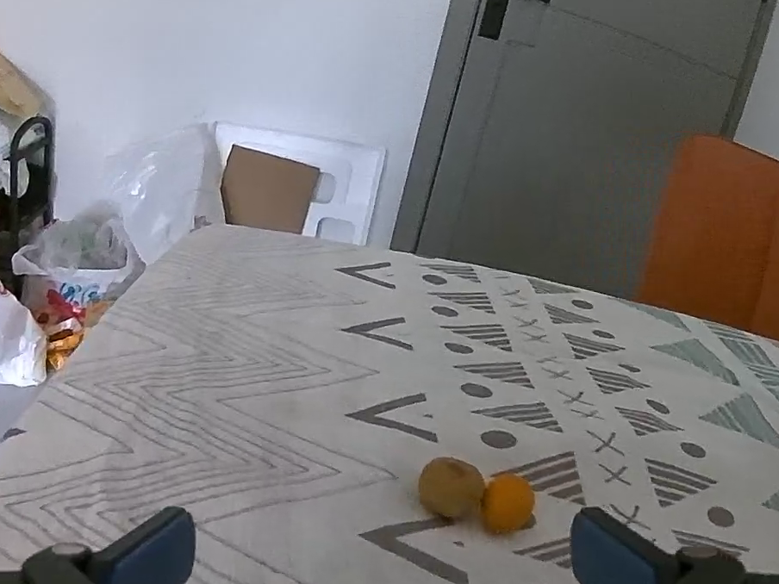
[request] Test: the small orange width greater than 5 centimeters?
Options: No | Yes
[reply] No
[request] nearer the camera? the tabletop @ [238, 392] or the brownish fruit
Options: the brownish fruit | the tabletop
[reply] the brownish fruit
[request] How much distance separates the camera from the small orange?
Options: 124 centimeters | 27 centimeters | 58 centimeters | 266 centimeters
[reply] 27 centimeters
